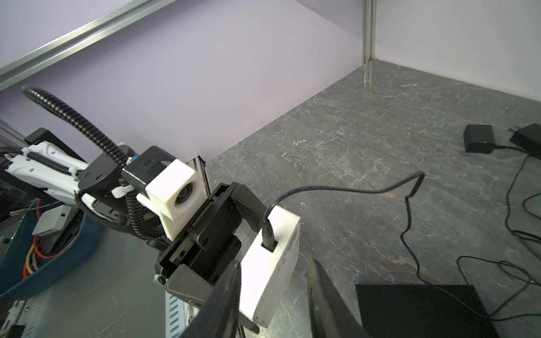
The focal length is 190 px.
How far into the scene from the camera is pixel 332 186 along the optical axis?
422 millimetres

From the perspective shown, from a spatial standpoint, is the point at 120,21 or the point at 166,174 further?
the point at 120,21

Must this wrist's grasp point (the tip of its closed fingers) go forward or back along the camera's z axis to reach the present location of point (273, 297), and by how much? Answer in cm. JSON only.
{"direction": "forward", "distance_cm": 5.0}

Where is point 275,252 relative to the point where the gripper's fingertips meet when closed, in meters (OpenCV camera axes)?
(0.002, 0.008, 0.037)

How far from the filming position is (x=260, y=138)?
62.0cm

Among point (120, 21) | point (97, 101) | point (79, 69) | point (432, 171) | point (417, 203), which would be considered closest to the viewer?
point (417, 203)

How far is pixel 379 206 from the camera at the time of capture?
36.1 cm

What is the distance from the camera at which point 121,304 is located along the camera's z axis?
409mm

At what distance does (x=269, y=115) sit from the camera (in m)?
0.692

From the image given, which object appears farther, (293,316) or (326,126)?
(326,126)

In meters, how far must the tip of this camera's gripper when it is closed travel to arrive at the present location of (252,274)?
0.037

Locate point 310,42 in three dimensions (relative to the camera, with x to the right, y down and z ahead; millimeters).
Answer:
(120, -366, 618)

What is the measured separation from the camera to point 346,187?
0.409 metres

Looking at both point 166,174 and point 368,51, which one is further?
point 368,51

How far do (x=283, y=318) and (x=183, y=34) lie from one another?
0.609 meters

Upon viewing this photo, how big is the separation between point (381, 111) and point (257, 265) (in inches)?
20.82

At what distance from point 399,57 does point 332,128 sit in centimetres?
35.6

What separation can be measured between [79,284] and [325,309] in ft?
2.303

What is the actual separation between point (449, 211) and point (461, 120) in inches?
8.75

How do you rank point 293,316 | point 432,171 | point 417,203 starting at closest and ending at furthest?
point 293,316 < point 417,203 < point 432,171

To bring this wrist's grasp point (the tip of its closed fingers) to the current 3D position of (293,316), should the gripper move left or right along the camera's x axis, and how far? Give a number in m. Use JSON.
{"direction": "right", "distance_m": 0.033}

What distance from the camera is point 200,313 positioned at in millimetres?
62

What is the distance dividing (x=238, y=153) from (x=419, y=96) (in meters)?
0.526

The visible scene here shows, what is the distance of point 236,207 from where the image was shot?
0.718ft

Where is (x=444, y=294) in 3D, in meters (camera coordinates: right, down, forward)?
(0.219, 0.159, 0.243)

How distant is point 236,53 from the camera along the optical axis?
0.544 metres

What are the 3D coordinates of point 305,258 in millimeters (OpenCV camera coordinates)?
(59, 165, 346)
